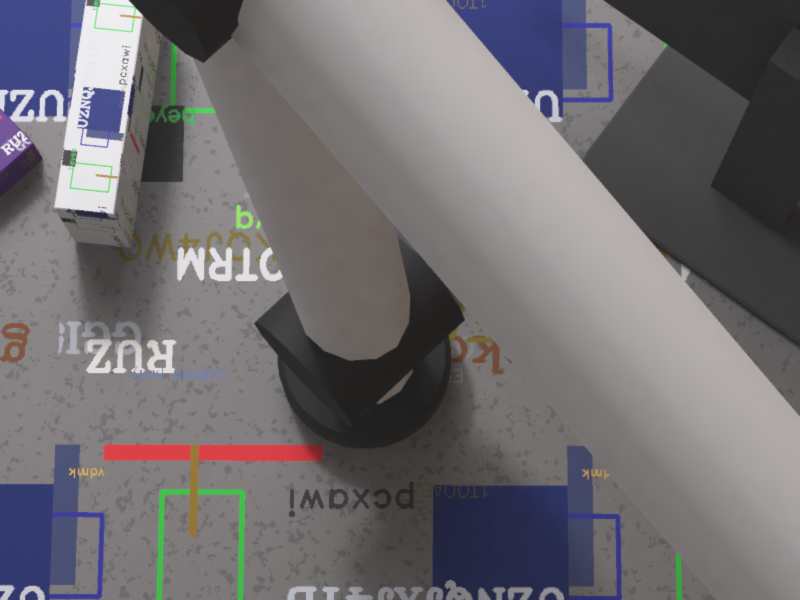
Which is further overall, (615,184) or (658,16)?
(615,184)

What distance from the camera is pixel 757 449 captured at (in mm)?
800

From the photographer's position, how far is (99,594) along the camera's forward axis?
1.499 m

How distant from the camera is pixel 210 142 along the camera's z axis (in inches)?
61.62

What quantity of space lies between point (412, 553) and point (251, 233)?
0.247 m

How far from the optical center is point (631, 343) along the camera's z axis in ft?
2.603

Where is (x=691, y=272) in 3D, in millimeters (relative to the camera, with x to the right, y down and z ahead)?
(200, -19, 1542)

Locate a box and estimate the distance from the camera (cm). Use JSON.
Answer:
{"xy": [108, 123], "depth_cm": 147.4}

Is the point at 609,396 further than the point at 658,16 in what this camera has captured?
No

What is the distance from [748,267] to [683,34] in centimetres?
19.6

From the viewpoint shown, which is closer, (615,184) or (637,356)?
(637,356)

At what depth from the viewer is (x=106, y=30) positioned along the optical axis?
4.882 ft

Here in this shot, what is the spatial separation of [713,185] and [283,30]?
2.612 feet

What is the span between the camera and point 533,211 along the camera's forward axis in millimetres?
789

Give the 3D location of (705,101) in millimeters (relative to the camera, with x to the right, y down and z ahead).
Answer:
(211, -137, 1557)

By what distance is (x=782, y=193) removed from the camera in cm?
146.1

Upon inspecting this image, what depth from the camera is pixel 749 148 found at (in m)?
1.428

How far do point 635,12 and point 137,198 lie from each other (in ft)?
1.213
